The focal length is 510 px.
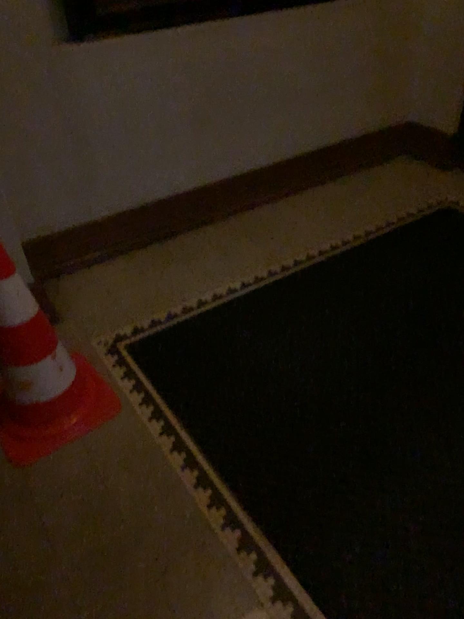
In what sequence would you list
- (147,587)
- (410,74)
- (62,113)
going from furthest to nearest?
(410,74) > (62,113) > (147,587)

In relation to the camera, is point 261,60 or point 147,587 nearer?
point 147,587

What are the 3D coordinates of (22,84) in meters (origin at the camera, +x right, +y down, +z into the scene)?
(-0.83, -0.86, 2.02)

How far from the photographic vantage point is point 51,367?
1657mm

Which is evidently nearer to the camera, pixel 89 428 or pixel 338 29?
pixel 89 428

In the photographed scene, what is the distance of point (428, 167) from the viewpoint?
3.31 metres

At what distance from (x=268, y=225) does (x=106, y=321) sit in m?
1.09

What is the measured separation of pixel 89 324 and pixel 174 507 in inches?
37.7

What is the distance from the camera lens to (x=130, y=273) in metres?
2.51

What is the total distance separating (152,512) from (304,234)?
169cm

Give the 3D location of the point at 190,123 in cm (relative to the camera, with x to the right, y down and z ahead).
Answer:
(-20, -89, 252)

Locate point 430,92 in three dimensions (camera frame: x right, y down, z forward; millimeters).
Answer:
(1230, -1302, 3156)

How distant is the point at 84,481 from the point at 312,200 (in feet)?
6.75

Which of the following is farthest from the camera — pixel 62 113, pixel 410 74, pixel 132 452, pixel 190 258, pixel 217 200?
pixel 410 74

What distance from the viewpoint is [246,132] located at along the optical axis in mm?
2746

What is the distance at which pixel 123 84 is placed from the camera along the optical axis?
7.34 feet

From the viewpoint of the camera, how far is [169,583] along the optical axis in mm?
1354

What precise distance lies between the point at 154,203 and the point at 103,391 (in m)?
1.13

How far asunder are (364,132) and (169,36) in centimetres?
151

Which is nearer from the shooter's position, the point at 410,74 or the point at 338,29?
the point at 338,29

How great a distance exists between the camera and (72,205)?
2.39 metres

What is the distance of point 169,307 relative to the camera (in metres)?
2.29

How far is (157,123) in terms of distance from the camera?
7.94ft
